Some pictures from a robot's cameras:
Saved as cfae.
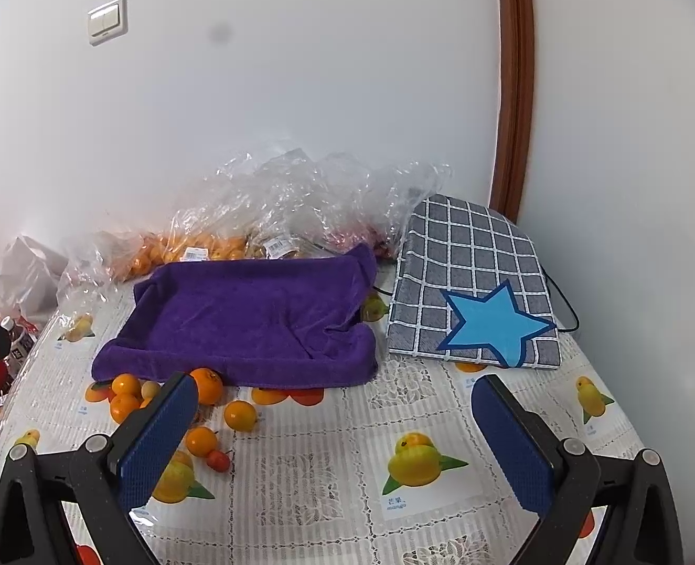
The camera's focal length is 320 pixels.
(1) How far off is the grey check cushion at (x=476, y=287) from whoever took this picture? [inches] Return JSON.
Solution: {"result_in": 17.7}
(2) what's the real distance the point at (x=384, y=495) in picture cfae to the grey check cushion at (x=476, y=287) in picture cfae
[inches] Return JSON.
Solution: {"result_in": 12.4}
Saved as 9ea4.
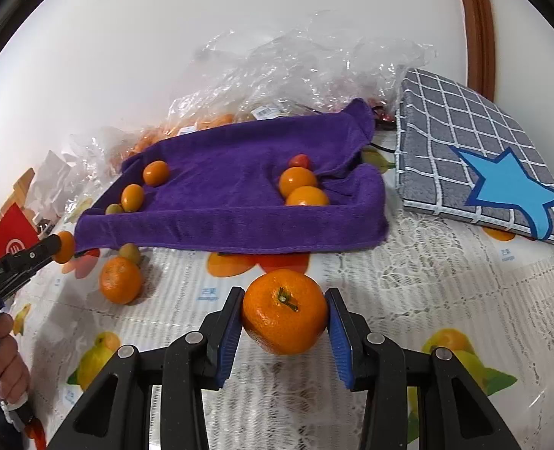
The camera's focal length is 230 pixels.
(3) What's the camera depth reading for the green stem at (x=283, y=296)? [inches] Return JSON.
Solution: {"result_in": 3.8}
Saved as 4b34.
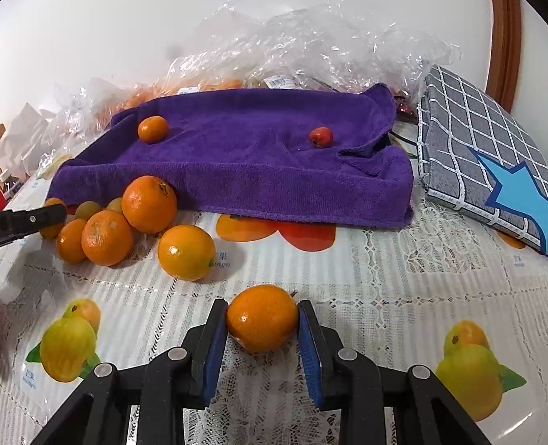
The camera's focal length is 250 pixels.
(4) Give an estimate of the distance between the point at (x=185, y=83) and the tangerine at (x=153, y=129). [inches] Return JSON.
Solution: {"result_in": 7.0}
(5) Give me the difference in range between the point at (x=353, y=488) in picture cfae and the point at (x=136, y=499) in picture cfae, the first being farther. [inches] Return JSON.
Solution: {"result_in": 7.8}
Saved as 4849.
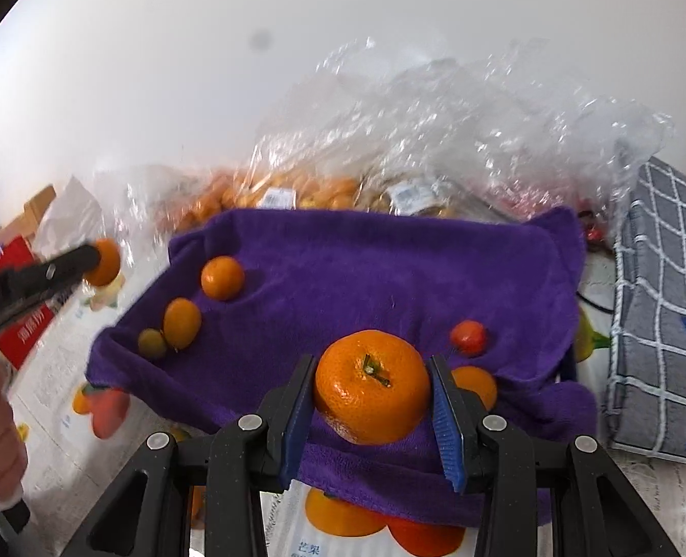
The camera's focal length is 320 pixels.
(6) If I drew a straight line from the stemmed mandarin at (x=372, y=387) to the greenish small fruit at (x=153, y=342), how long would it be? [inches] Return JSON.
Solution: {"result_in": 7.8}
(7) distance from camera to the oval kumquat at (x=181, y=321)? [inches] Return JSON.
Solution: {"result_in": 8.8}
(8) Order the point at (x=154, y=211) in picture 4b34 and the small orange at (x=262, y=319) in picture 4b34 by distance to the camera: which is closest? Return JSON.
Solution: {"result": "small orange at (x=262, y=319) in picture 4b34"}
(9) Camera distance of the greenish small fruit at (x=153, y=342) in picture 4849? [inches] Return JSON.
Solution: {"result_in": 8.3}
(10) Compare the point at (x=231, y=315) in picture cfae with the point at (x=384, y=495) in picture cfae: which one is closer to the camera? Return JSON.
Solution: {"result": "point at (x=384, y=495) in picture cfae"}
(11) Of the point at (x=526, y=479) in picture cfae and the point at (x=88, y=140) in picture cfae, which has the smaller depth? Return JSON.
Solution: {"result": "point at (x=526, y=479) in picture cfae"}
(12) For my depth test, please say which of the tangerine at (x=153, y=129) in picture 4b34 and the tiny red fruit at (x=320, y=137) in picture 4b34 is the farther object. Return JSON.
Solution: {"result": "tangerine"}
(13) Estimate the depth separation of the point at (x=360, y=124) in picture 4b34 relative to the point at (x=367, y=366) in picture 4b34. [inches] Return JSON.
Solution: {"result_in": 7.9}
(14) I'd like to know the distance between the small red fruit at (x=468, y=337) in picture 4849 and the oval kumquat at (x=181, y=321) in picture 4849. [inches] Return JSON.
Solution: {"result_in": 8.2}
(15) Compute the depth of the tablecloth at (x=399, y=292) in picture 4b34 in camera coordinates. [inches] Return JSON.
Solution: {"result_in": 5.1}
